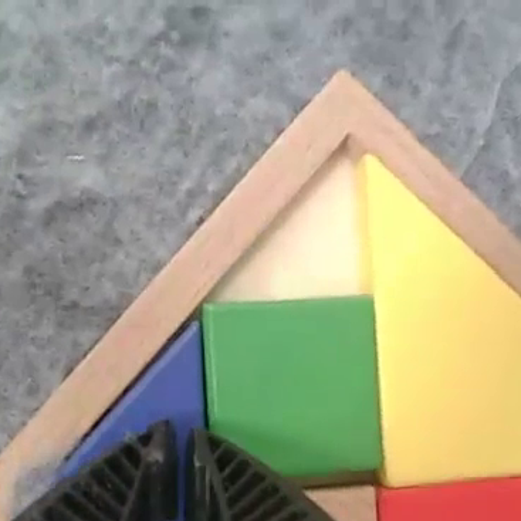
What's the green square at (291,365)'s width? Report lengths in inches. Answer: It measures about 1.4 inches.
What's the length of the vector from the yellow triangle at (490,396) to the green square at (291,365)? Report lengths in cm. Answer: ~4.5 centimeters
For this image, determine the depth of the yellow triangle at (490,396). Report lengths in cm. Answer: Somewhere near 14.2 centimeters.
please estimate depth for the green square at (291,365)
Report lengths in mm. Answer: About 136 millimeters from the camera.
